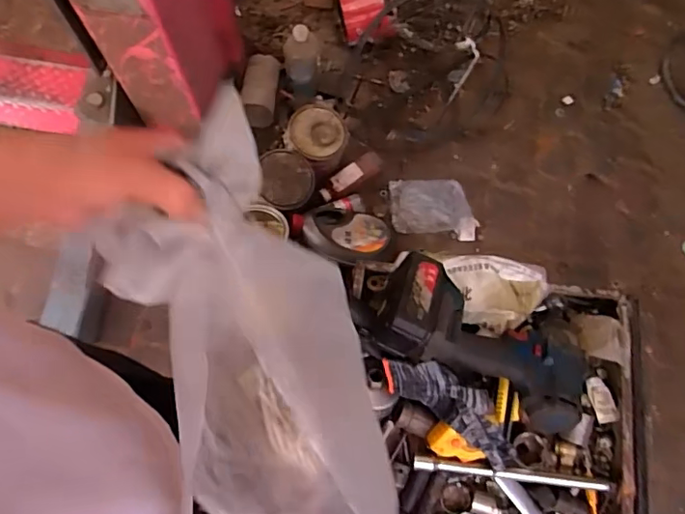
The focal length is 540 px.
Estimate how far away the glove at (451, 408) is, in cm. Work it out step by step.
Opposite edges: (383, 362), (520, 464)
Real size across the line of sight ≈ 19.5 cm
Apparent size = √((520 - 383)² + (464 - 362)²) = 171 px
Distance = focal length × real size / apparent size = 540 × 19.5 / 171 = 61.6 cm
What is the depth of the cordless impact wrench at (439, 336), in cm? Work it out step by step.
Opposite edges: (384, 288), (579, 418)
Real size across the line of sight ≈ 27.4 cm
Apparent size = √((579 - 384)² + (418 - 288)²) = 234 px
Distance = focal length × real size / apparent size = 540 × 27.4 / 234 = 63.2 cm
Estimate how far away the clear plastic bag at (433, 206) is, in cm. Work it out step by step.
Opposite edges: (391, 222), (478, 222)
Real size across the line of sight ≈ 23.8 cm
Apparent size = 478 - 391 = 87 px
Distance = focal length × real size / apparent size = 540 × 23.8 / 87 = 147.7 cm
